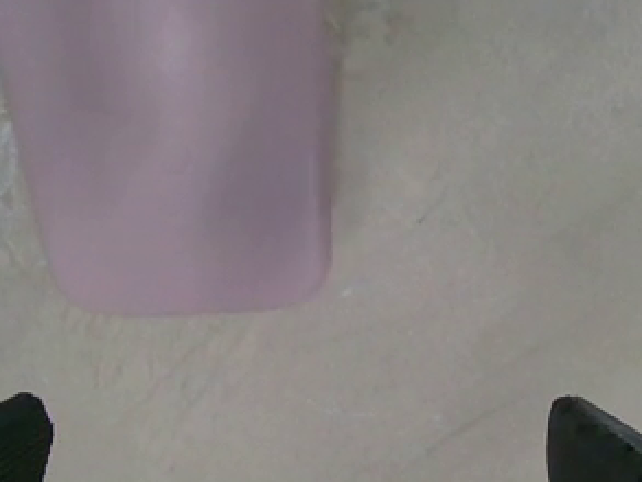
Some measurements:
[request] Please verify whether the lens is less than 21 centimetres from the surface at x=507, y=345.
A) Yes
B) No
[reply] B
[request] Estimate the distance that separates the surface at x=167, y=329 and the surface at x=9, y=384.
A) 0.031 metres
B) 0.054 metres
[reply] B
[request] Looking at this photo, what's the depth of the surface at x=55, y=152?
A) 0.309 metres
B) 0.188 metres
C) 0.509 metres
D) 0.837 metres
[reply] B
